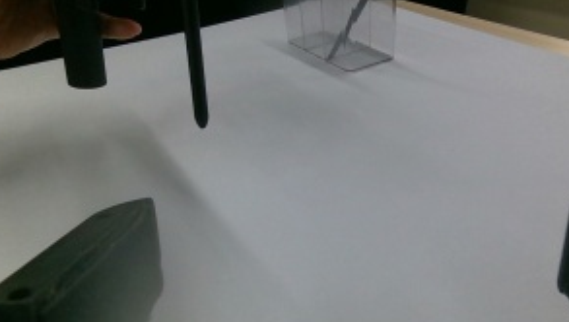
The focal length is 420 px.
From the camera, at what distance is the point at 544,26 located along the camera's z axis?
1.439 metres

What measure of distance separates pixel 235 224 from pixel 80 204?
0.363 feet

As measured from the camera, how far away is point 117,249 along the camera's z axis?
0.230 ft

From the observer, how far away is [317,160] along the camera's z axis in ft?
0.958

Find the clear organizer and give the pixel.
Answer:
(338, 12)

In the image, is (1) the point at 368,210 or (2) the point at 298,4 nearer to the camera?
(1) the point at 368,210

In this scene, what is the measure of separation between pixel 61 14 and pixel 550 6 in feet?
5.272

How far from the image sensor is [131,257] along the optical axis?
7.3 centimetres

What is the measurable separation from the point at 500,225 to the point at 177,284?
0.566 feet

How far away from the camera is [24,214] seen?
0.931ft

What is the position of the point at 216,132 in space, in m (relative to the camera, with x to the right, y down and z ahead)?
(-0.053, -0.022, 0.344)

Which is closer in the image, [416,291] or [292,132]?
[416,291]

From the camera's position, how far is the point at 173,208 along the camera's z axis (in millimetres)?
269

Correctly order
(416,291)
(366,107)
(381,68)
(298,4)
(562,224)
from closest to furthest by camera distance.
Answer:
(416,291), (562,224), (366,107), (381,68), (298,4)

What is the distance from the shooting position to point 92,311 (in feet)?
0.209

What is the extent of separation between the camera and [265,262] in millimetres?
220

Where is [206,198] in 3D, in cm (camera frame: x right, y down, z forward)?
(-4.8, 2.4, 27.2)

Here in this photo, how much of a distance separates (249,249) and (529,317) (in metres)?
0.139
